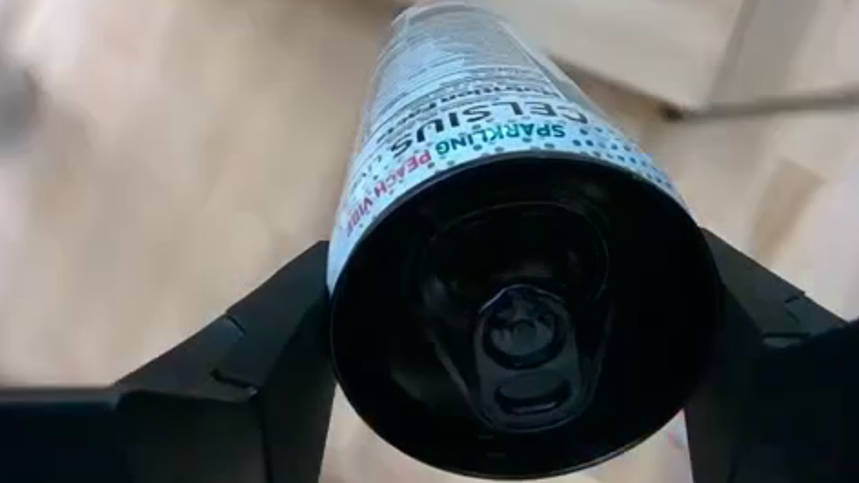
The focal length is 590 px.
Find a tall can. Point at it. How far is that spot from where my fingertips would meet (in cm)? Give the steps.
Where the fingertips would meet: pixel (464, 268), depth ~ 11.0 cm
Tall can: pixel (525, 285), depth ~ 8.2 cm
Ahead = object depth - fingertip depth = 8.2 - 11.0 = -2.8 cm
Right of the fingertips ~ 0.6 cm
Down from the fingertips ~ -0.2 cm
Distance = sqrt(ahead**2 + right**2 + down**2) = sqrt((-2.8)**2 + 0.6**2 + (-0.2)**2) = 2.9 cm
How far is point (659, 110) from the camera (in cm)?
38.8
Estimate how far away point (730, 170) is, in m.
0.391
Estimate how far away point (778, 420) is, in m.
0.061
